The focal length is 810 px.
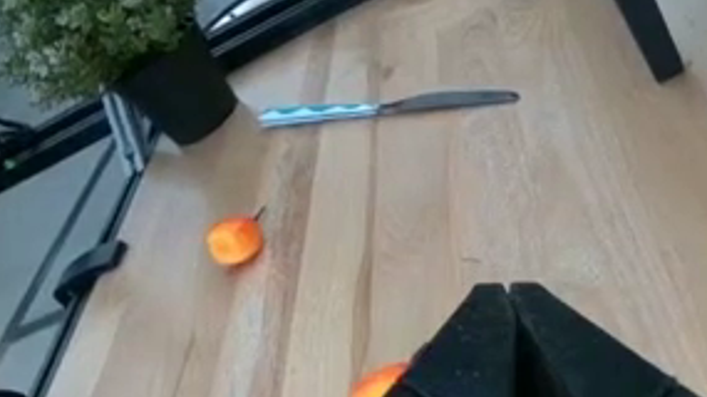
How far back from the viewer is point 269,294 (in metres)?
0.456

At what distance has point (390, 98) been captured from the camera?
548mm

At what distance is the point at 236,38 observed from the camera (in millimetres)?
748

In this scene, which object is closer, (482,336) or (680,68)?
(482,336)

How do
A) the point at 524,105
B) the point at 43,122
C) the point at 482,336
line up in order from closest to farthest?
the point at 482,336 → the point at 524,105 → the point at 43,122

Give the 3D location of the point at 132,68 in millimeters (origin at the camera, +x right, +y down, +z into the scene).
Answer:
(-163, -98, 615)

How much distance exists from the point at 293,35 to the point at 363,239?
33.8cm

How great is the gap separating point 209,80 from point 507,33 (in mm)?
252

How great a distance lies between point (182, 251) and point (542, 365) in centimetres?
48.5

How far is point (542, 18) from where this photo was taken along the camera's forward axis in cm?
51.6

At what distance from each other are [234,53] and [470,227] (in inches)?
16.05

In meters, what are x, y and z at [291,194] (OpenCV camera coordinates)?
(-0.038, -0.003, 0.525)

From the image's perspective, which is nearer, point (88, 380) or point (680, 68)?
point (680, 68)

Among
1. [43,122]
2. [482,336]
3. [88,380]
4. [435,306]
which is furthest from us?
[43,122]

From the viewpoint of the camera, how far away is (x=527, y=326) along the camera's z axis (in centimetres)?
8.9

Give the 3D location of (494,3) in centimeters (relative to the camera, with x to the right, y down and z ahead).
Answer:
(10.3, -14.1, 57.0)

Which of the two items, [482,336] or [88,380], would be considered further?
[88,380]

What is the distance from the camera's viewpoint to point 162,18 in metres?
0.580

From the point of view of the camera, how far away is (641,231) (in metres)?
0.335

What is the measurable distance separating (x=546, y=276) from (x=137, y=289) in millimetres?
301

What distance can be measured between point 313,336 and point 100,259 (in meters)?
0.246

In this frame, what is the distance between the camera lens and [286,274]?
46.1cm

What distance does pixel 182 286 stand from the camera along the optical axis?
20.26 inches
